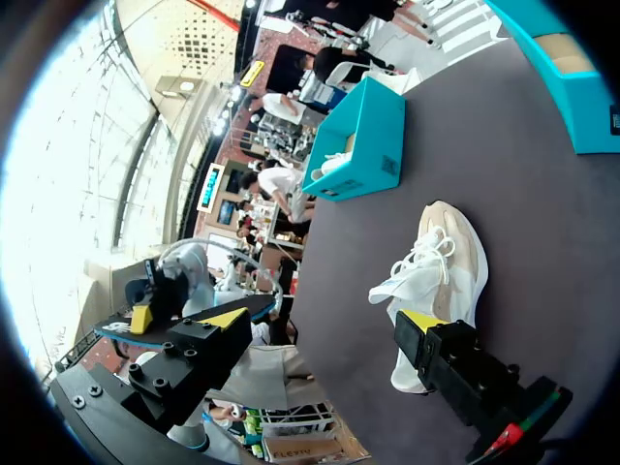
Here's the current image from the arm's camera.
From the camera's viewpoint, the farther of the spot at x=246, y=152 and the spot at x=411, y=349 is the spot at x=246, y=152.
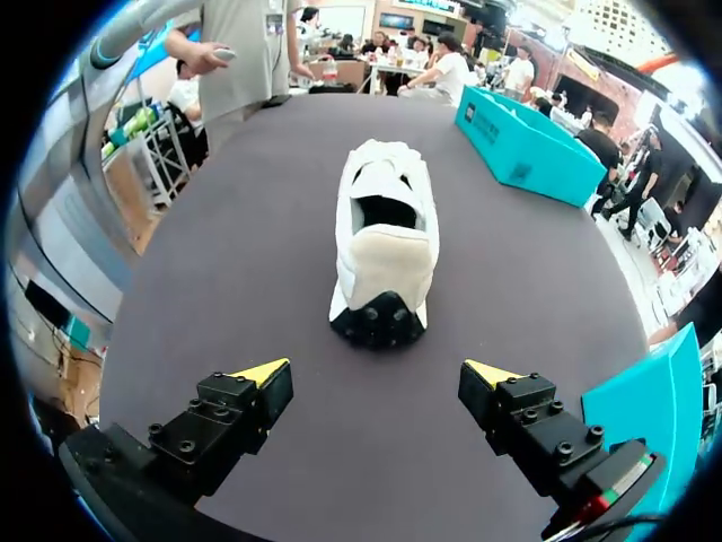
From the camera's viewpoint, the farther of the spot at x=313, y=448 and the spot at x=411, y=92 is the spot at x=411, y=92.
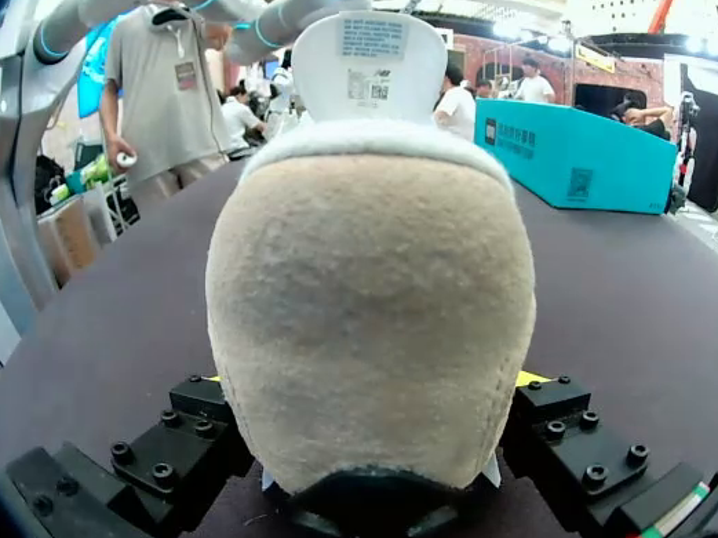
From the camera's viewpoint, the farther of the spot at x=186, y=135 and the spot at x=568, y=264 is the spot at x=186, y=135.
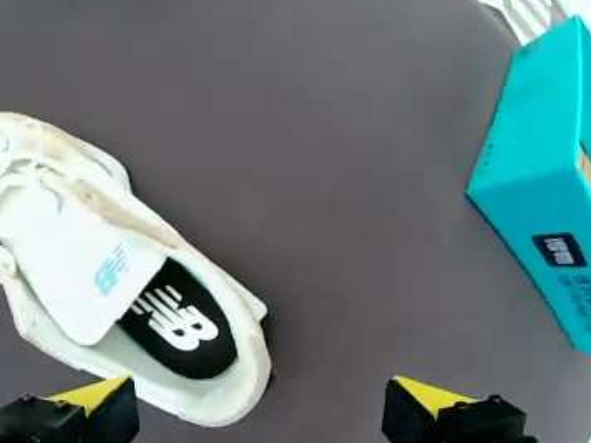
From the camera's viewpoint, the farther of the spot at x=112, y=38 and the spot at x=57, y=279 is the spot at x=112, y=38.
